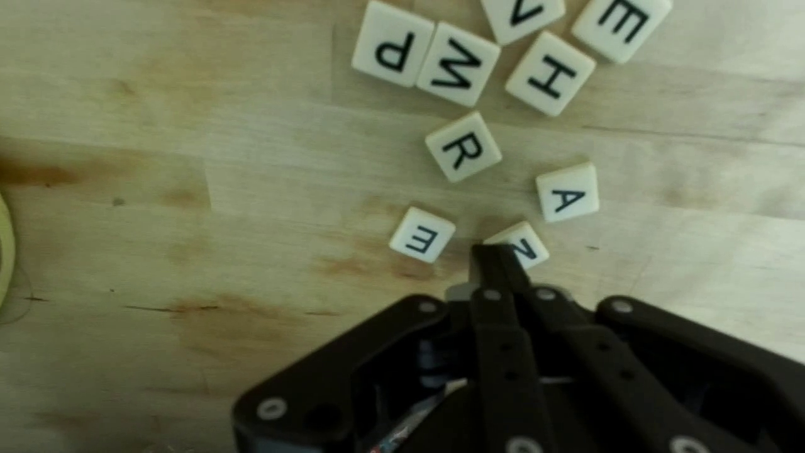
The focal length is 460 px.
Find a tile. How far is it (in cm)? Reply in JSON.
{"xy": [395, 35], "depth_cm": 12.5}
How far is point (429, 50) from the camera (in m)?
0.127
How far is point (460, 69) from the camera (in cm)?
13.0
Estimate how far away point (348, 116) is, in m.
0.144
